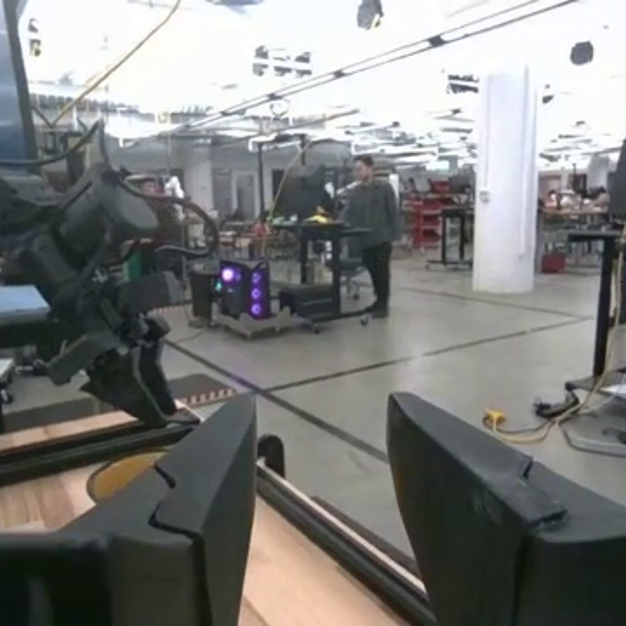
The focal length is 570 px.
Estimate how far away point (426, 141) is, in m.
6.71
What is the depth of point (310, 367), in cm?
421.9
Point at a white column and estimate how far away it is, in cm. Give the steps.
Position in the image: (503, 171)
Edge pixels: (503, 293), (510, 70)
Apparent size = sqrt((510 - 503)^2 + (293 - 70)^2) = 223 px
Physical size: about 224.3 cm
Depth = focal length * physical size / apparent size = 570 * 224.3 / 223 = 573.3 cm
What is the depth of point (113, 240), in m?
0.50
